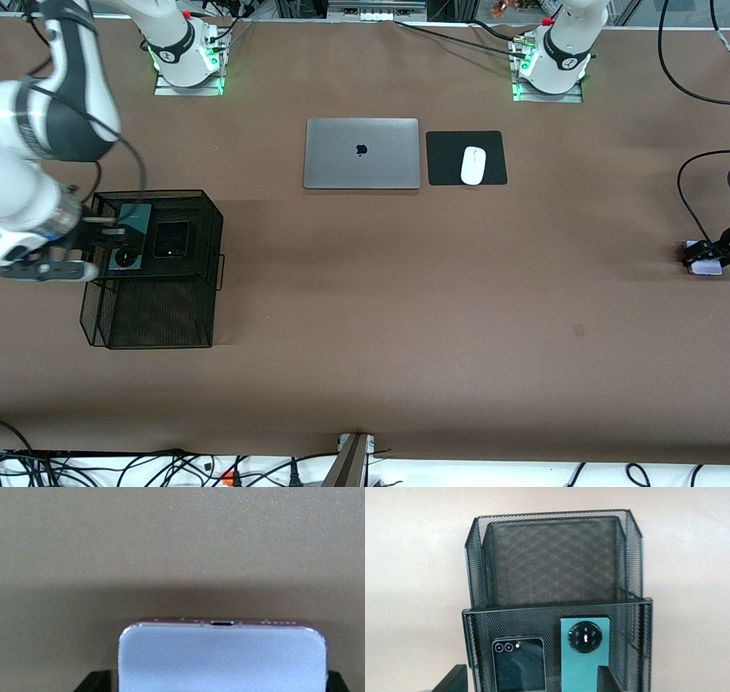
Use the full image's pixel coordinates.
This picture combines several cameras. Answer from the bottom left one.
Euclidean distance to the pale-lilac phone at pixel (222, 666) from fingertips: 0.044 metres
